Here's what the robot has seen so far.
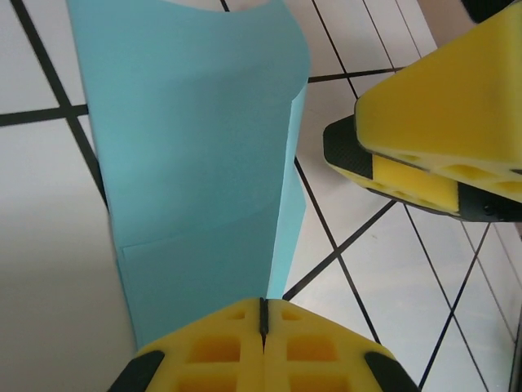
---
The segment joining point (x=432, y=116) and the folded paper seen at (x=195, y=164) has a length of 90 millimetres.
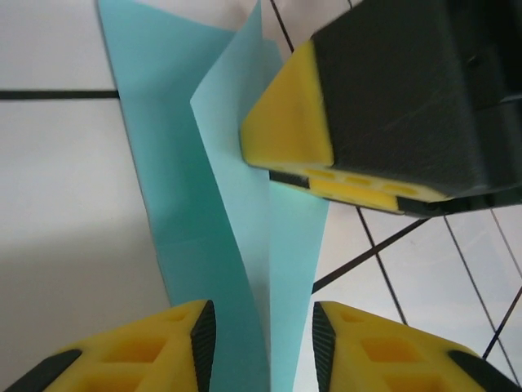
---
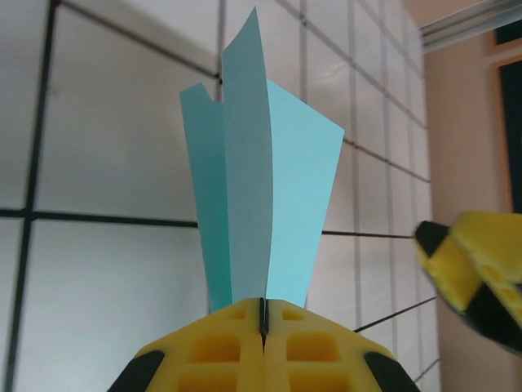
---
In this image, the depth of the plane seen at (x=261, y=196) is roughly 111 millimetres.
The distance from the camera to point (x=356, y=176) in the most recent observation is 364 millimetres.
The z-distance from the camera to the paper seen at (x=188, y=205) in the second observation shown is 124 millimetres.
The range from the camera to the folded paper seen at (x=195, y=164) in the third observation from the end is 136 millimetres.
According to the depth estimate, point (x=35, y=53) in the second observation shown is 108 millimetres from the camera.
